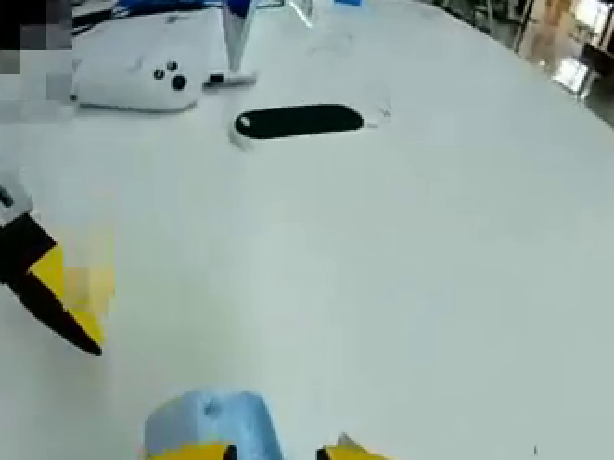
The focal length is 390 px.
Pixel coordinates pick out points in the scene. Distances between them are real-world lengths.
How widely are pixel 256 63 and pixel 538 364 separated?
44.5 cm

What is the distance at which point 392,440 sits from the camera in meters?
0.162

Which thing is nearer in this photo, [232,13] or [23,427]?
[23,427]

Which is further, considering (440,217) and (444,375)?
(440,217)

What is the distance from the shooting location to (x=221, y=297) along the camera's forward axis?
0.209 m

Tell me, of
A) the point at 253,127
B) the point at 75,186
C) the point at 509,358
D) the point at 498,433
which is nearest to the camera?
the point at 498,433

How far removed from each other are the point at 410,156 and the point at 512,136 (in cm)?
19.2

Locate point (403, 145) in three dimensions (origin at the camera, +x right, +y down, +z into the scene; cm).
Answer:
(9.2, -8.1, 35.8)

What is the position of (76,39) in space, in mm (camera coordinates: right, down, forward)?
(-360, -316, 496)

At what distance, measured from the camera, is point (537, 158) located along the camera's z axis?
404mm

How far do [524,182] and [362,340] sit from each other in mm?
267

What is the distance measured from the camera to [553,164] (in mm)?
406

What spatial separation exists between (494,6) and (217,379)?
6.044 metres

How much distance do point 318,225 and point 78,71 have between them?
36.2cm

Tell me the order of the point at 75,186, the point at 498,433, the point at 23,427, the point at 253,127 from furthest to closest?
the point at 253,127
the point at 75,186
the point at 498,433
the point at 23,427

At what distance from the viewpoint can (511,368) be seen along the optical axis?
198 mm

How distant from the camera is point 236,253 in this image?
234mm

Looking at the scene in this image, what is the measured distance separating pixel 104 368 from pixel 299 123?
0.248 meters

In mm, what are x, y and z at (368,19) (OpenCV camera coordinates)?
(141, -470, 776)

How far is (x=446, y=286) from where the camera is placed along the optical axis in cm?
23.8

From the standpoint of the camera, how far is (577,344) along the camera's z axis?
0.710ft

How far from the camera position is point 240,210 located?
26.1cm

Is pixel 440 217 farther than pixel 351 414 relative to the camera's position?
Yes
